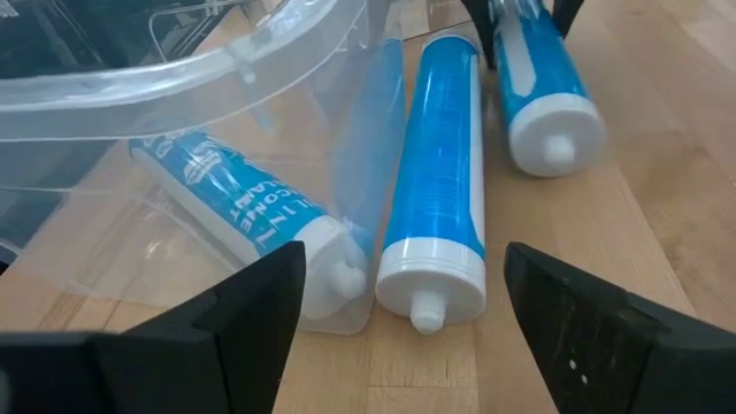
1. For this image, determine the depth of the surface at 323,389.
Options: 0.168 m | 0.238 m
0.168 m
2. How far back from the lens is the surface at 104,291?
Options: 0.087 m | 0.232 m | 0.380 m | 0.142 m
0.232 m
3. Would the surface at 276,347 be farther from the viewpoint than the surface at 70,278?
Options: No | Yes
No
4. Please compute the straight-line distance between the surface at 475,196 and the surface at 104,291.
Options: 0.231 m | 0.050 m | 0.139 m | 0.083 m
0.231 m
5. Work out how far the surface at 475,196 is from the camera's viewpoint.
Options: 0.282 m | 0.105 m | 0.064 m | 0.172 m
0.172 m
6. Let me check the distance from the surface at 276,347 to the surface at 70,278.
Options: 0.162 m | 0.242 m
0.242 m
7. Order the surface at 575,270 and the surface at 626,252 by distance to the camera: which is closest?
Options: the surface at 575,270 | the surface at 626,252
the surface at 575,270
